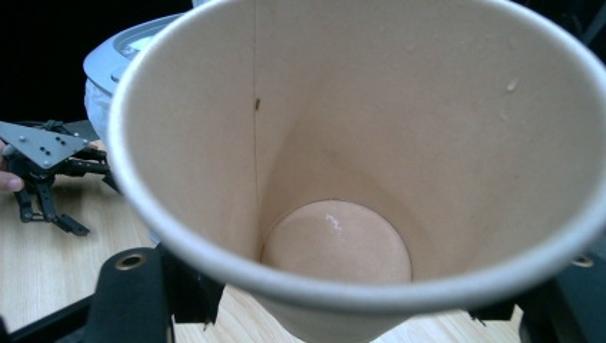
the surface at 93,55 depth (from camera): 28.8 cm.
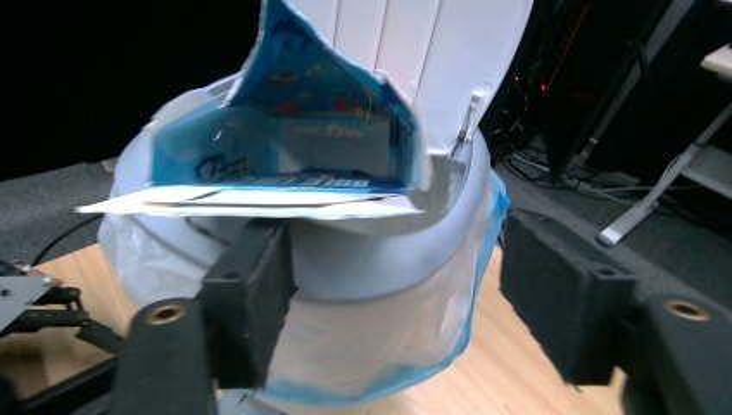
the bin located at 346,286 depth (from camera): 15.0 cm.
